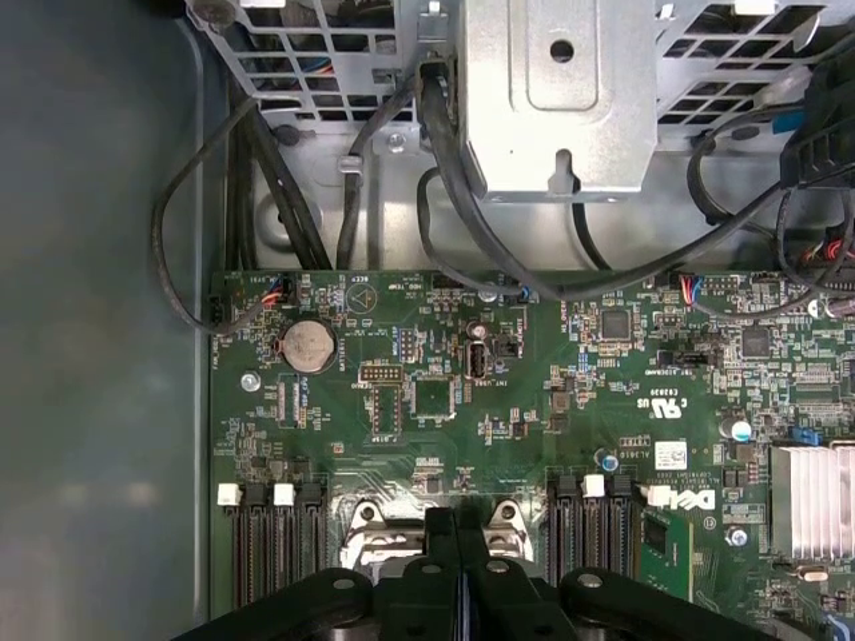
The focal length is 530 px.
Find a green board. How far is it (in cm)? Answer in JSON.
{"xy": [452, 397], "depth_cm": 21.2}
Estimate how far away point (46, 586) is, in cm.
12.0
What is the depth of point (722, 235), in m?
0.199
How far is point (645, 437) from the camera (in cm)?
21.3
